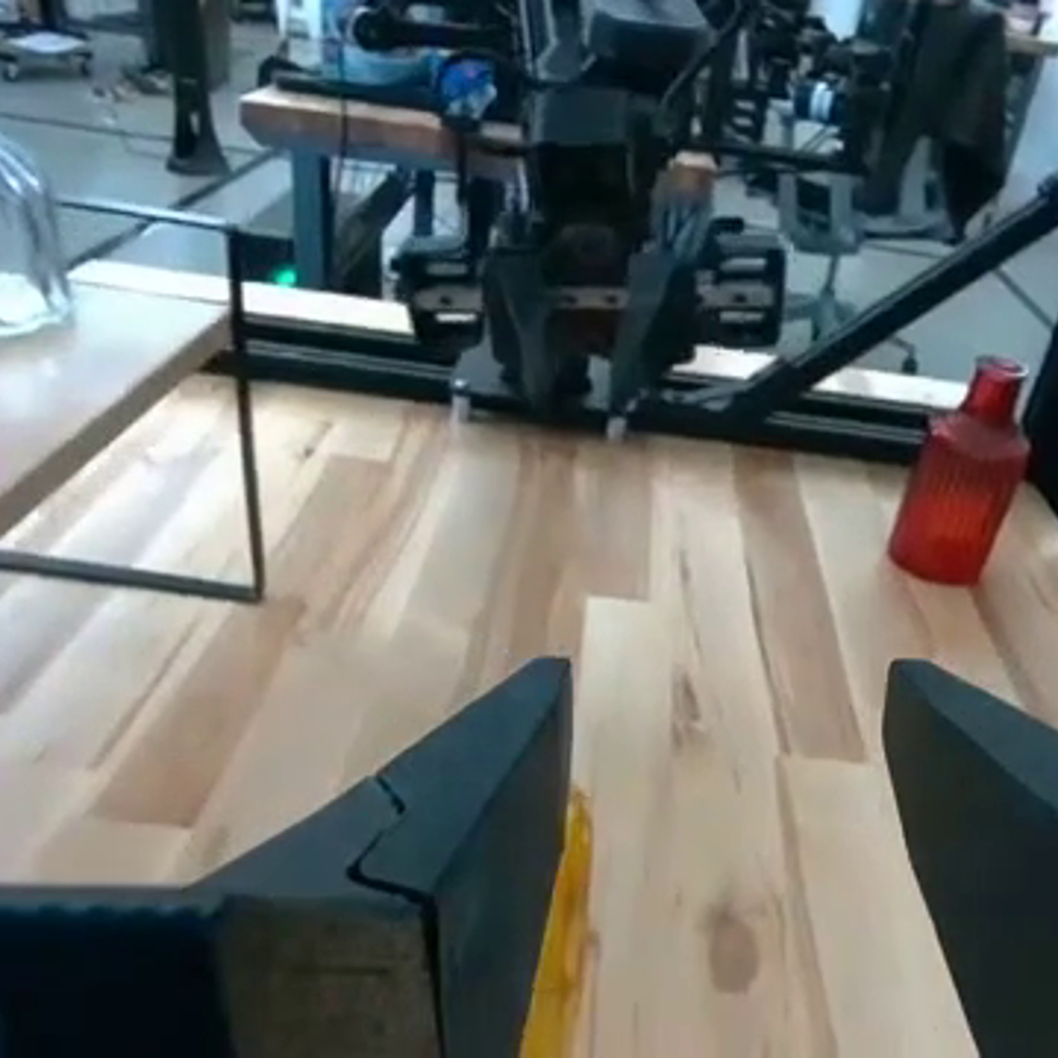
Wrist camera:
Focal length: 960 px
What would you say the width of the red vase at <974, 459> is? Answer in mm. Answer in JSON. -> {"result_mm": 57}
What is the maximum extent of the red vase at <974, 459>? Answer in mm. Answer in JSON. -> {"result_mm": 132}
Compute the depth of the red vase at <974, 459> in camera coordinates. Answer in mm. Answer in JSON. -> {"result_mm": 526}
